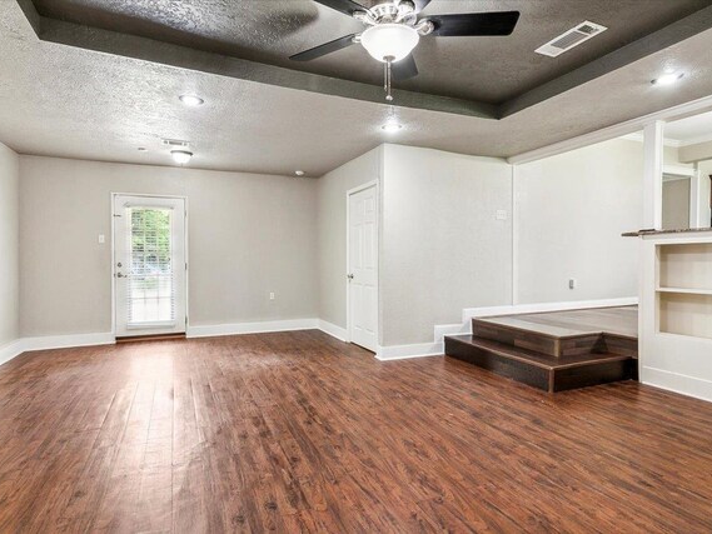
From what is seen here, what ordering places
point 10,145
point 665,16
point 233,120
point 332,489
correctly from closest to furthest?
point 332,489 < point 665,16 < point 233,120 < point 10,145

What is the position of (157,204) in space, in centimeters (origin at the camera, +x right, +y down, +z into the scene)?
(-296, -93, 626)

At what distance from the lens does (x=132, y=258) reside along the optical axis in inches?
241

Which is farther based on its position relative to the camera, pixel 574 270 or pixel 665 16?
pixel 574 270

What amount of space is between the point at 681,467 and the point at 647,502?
53cm

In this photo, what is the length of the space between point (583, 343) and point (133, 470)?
4027 millimetres

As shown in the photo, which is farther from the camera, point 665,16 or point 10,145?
point 10,145

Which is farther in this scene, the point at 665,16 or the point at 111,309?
the point at 111,309

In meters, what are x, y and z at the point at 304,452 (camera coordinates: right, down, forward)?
(-0.32, 1.15, 2.60)

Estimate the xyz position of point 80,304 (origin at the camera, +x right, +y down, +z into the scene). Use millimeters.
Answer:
(-3822, 524, 5855)

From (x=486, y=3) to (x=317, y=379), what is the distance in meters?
3.39

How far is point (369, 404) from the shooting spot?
3430 mm

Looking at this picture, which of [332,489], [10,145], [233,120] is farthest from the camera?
[10,145]

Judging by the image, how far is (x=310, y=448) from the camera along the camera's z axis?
8.69ft

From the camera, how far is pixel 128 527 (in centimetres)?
188

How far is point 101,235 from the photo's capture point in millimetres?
5966

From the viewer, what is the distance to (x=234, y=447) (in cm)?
267

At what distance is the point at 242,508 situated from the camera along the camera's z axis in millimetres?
2010

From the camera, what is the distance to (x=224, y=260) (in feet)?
21.8

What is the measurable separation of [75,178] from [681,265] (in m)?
7.24

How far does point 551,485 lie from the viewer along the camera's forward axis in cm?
216

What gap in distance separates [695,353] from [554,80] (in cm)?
259

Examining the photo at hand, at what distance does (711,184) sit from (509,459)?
653 centimetres
